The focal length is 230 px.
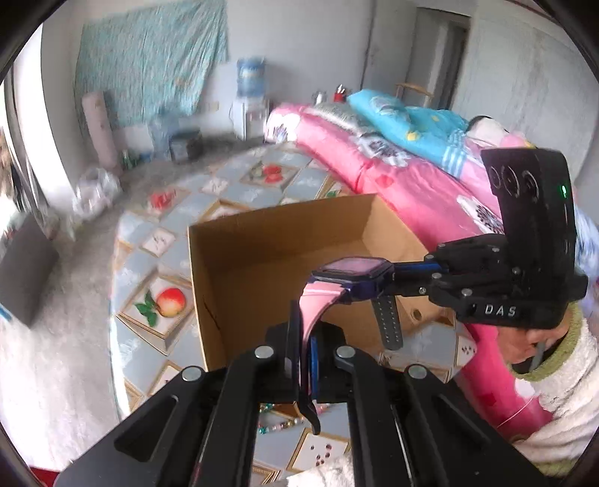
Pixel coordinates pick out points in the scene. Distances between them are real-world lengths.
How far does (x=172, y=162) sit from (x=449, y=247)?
1.92 meters

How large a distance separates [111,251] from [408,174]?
1.41 m

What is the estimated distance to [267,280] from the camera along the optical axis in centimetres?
37.2

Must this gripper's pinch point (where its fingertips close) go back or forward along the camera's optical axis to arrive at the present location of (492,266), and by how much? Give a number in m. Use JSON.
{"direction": "forward", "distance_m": 0.024}

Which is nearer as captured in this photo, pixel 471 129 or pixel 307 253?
pixel 307 253

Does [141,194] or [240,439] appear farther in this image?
[141,194]

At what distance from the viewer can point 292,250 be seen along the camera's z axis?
410 mm

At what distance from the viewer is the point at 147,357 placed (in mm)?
262

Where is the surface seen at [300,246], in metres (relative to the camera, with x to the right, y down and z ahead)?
(0.001, -0.011, 0.413)

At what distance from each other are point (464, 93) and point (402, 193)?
8.419ft

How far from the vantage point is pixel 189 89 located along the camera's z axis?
1428 mm

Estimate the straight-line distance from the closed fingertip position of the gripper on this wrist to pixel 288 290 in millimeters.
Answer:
233

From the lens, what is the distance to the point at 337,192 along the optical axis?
21.66 inches

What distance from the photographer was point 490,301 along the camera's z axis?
0.12m

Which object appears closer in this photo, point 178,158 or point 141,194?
point 141,194

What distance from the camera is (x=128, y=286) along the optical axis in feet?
1.09

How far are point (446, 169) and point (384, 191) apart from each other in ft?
1.07

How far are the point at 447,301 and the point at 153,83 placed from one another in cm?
220.2

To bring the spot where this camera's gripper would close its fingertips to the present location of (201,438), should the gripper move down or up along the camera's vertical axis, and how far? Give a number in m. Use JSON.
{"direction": "down", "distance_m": 0.023}

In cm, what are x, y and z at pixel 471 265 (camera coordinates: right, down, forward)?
(15.8, 1.2, 17.0)

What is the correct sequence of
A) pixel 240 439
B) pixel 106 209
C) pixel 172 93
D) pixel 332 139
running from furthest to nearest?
1. pixel 172 93
2. pixel 106 209
3. pixel 332 139
4. pixel 240 439

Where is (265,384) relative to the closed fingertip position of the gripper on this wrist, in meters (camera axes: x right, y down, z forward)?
(-0.012, 0.013, -0.058)

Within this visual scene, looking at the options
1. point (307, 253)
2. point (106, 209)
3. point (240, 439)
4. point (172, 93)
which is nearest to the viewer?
point (240, 439)

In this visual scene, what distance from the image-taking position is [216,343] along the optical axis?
0.810 feet

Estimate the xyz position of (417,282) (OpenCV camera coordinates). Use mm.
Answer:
(98, 25, 174)

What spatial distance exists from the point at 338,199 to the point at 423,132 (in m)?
0.62

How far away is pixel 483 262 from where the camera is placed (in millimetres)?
162
